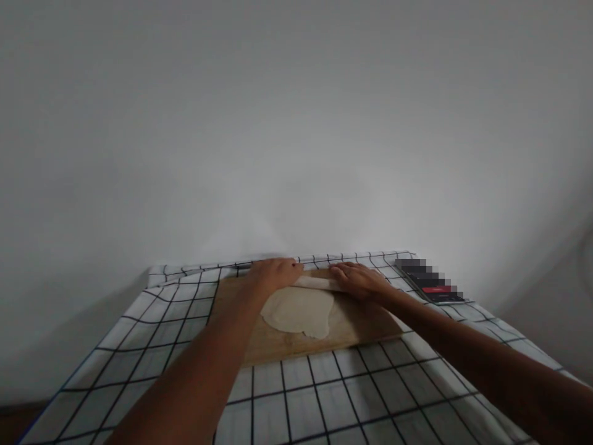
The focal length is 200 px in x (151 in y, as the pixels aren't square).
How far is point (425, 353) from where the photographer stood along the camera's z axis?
0.920 ft

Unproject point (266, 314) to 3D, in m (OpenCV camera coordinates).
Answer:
(-0.050, 0.206, 0.328)

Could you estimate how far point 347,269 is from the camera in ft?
1.28

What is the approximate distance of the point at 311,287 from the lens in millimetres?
377

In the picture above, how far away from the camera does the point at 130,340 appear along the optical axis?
0.29 metres

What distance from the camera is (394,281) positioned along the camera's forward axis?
0.44m

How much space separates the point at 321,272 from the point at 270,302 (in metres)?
0.15

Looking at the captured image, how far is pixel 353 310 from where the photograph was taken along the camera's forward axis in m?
0.34

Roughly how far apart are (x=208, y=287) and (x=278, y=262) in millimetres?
159

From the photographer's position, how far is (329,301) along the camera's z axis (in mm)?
356

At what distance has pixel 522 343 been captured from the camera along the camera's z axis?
0.940ft

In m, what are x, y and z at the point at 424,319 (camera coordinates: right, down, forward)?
(0.177, 0.178, 0.261)

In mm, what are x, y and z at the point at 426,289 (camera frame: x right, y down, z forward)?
(276, 190, 401)

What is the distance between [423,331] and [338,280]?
153 millimetres

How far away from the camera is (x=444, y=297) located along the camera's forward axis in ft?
1.25

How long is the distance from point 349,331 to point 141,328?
325 mm
